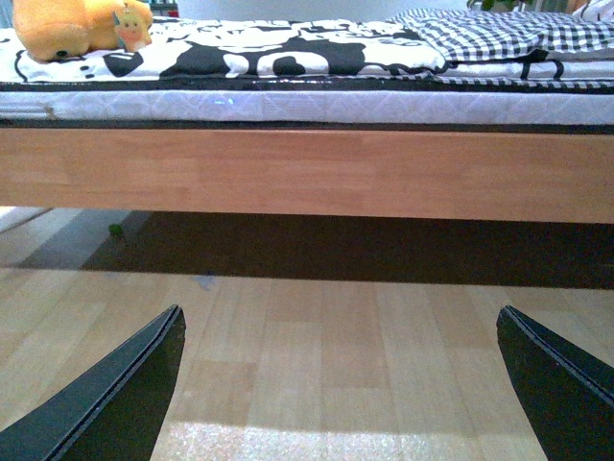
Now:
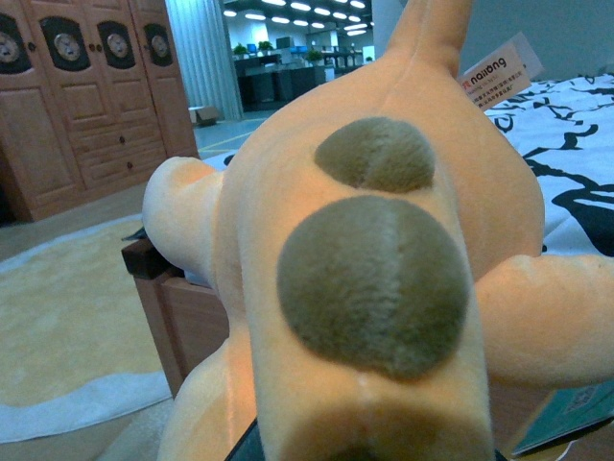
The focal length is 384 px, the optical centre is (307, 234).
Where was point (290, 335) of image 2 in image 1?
moved
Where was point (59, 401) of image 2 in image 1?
out of view
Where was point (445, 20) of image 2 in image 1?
out of view
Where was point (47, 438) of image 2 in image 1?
out of view
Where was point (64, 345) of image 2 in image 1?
out of view
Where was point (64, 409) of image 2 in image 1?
out of view
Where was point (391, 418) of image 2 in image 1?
on the gripper
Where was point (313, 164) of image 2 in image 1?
moved
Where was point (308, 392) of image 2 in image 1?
moved
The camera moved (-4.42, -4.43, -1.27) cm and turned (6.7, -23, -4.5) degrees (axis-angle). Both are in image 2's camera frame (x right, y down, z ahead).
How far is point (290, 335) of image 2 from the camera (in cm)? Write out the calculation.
Match in image 1: it moved, so can't triangulate
Depth by eye ≈ 5.9 cm
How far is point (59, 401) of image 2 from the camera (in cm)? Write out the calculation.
Match in image 1: out of view, so can't triangulate
Depth by eye ≈ 93.1 cm
